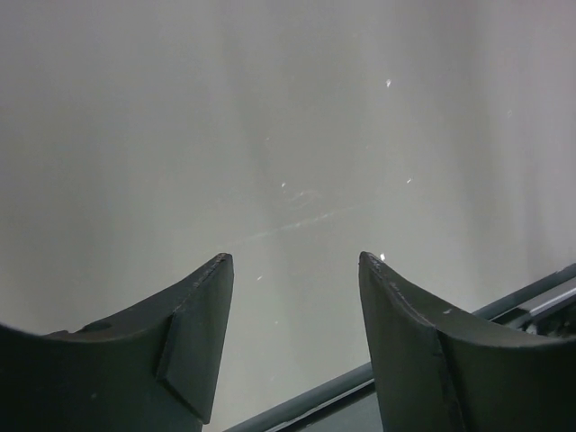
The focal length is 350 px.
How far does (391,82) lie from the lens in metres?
0.368

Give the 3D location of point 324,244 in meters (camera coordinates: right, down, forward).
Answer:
(0.033, 0.029, 0.365)

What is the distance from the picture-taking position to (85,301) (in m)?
0.291

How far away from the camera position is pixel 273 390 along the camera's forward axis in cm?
36.7

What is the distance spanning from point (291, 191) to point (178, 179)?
105 millimetres

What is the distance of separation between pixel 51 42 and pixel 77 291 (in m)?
0.193

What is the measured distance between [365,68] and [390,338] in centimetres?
31.8

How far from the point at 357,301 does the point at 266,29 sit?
0.952 ft

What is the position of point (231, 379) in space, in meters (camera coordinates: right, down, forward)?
(-0.061, 0.162, 0.349)

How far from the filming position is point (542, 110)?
45.7cm

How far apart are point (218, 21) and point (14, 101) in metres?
0.168

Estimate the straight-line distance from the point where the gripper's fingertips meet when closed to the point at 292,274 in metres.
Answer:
0.211

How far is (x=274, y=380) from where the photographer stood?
36.7 cm

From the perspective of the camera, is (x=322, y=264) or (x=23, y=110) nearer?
(x=23, y=110)

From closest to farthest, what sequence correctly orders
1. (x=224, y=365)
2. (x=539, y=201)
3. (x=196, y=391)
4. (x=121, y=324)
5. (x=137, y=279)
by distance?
(x=121, y=324) → (x=196, y=391) → (x=137, y=279) → (x=224, y=365) → (x=539, y=201)

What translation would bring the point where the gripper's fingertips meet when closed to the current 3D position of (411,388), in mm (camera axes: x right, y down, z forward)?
(27, 21, -68)

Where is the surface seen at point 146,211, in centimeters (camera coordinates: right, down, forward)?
(-12.5, -0.5, 29.8)

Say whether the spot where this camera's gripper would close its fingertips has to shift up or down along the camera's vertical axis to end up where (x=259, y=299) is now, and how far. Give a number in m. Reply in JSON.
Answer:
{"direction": "down", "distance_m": 0.062}

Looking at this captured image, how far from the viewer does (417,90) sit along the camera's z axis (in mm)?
380

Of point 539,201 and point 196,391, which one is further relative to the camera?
point 539,201

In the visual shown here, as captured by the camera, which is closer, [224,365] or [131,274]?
[131,274]

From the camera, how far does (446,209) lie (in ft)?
1.375

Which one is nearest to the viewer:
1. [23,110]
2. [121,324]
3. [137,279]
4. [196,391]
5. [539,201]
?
[121,324]

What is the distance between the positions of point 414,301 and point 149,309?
68 millimetres

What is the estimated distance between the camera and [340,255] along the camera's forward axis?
37.4 cm

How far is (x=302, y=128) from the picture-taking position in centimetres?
33.9

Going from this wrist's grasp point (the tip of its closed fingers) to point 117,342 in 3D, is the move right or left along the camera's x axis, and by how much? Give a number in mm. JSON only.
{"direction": "left", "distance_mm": 29}
